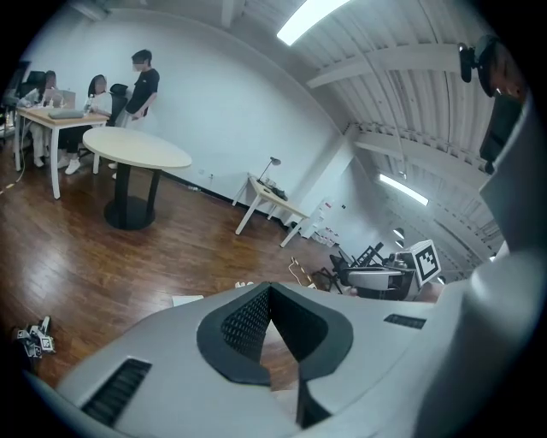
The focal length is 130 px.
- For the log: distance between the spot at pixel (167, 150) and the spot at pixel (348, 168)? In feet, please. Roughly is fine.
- I get 13ft.
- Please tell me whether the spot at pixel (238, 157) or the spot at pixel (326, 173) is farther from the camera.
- The spot at pixel (326, 173) is the more distant one.
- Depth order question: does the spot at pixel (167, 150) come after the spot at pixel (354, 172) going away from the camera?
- Nope.
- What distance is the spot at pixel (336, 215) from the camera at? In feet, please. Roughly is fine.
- About 14ft.
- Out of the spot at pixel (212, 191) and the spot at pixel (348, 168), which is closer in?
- the spot at pixel (212, 191)
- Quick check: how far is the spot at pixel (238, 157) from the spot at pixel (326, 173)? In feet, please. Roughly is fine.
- Straight line: 7ft.
